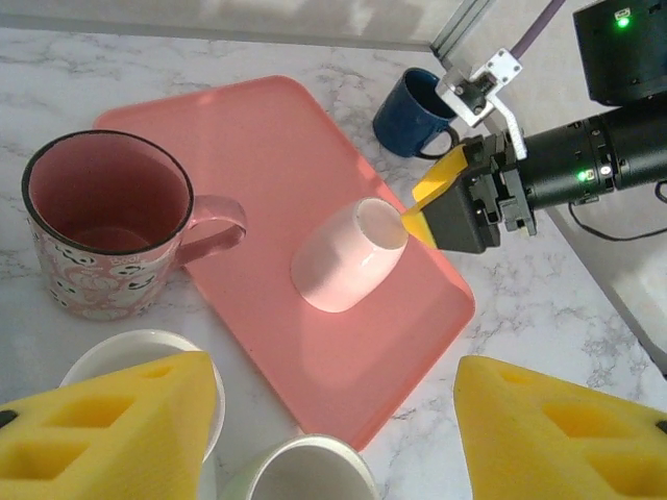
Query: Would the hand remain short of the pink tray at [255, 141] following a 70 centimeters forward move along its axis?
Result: no
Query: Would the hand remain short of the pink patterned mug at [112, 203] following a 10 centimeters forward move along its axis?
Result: yes
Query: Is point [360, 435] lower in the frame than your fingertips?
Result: yes
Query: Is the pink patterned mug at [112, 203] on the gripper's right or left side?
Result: left
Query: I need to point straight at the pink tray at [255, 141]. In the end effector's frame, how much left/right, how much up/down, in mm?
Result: left 94; down 48
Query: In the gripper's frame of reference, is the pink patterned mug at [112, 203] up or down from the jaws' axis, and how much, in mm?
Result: down 46
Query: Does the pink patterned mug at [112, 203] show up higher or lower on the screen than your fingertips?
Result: higher
